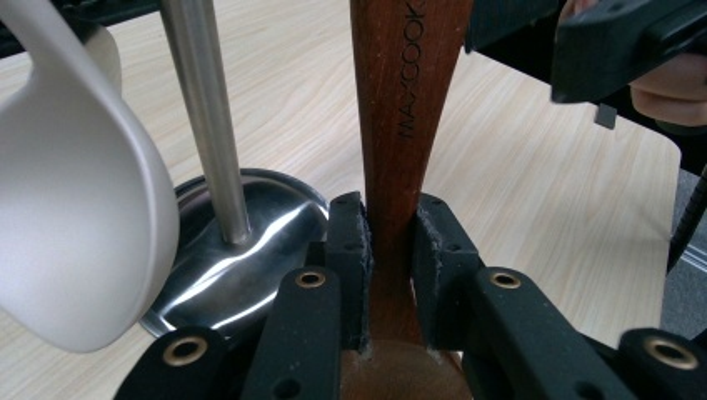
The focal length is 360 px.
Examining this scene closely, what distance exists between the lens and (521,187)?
333mm

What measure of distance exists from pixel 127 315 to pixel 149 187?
0.121 ft

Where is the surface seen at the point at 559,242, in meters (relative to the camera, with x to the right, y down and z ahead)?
(0.170, 0.035, 0.298)

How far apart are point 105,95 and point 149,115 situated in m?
0.27

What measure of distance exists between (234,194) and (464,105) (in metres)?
0.29

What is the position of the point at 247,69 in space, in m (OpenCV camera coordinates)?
(-0.116, -0.144, 0.396)

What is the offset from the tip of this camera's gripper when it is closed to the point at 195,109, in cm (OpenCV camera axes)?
(-7.7, -4.7, 4.2)

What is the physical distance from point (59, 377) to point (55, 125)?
0.16 metres

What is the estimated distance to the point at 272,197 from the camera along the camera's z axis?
280mm

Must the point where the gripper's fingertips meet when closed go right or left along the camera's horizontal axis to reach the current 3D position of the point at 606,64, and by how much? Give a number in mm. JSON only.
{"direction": "right", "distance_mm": 52}

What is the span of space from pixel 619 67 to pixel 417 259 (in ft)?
0.23

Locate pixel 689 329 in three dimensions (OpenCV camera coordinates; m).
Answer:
(0.965, 0.371, 1.035)

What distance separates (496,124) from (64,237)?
38.1 centimetres

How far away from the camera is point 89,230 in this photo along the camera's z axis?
114 mm

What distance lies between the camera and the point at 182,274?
0.753ft

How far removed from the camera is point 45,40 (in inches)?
3.41

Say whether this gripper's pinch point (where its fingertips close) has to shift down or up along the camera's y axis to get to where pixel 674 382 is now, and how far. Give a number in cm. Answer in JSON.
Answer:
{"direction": "down", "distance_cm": 1.8}

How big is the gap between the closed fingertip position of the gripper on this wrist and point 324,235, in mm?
158

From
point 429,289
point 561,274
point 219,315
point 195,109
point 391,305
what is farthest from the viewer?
point 561,274

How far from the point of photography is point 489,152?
0.36 meters

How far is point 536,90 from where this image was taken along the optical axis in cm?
44.3

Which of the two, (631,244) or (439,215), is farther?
(631,244)

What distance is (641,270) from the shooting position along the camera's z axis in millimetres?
290

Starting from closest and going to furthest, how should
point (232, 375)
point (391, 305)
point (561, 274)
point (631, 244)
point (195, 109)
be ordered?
1. point (232, 375)
2. point (391, 305)
3. point (195, 109)
4. point (561, 274)
5. point (631, 244)

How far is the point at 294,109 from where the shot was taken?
14.23 inches

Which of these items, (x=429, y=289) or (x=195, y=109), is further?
(x=195, y=109)

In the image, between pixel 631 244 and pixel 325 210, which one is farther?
pixel 631 244
